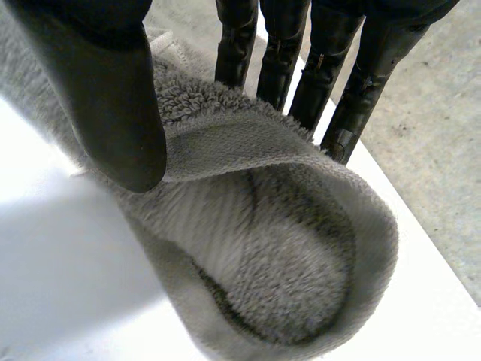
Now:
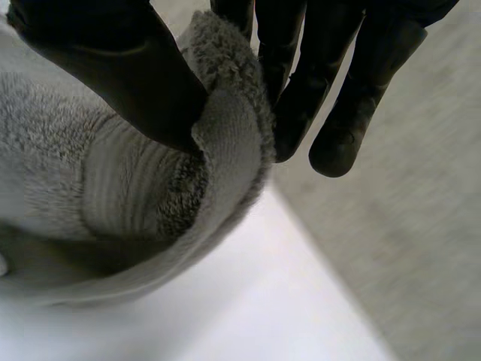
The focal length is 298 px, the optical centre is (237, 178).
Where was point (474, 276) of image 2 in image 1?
out of view
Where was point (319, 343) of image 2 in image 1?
[432, 313]
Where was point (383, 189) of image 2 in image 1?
out of view
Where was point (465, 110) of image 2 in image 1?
out of view
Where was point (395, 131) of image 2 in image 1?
out of view
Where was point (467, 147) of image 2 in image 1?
out of view
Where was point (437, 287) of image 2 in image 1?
out of view
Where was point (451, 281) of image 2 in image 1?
out of view
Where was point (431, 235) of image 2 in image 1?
out of view
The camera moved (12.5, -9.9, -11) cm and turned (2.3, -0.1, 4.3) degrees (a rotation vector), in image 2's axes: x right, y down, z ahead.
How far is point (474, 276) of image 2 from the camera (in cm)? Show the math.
Same point in image 1: out of view, so can't triangulate
Estimated depth: about 51.9 cm
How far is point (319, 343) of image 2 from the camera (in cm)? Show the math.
Same point in image 1: (432, 313)
Lens distortion: small
Without the rotation = (432, 313) rotated by (-2.3, 0.1, -4.3) degrees = (447, 312)
Disparity in x = 447 - 319 = 128 px
Pixels from centre = 447 - 237 = 210 px
Depth = (focal length * move right - pixels from centre * move ahead) / disparity = (298 * 12.5 - 210 * (-11)) / 128 = (3725 - (-2310)) / 128 = 6035 / 128 = 47.1 cm
